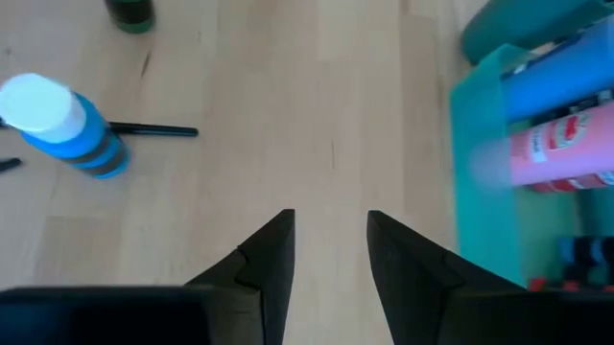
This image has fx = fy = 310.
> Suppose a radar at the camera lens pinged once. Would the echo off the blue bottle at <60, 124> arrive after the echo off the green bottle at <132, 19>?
no
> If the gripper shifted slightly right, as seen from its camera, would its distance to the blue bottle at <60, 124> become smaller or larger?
larger
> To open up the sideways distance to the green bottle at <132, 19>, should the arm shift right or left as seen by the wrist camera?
right
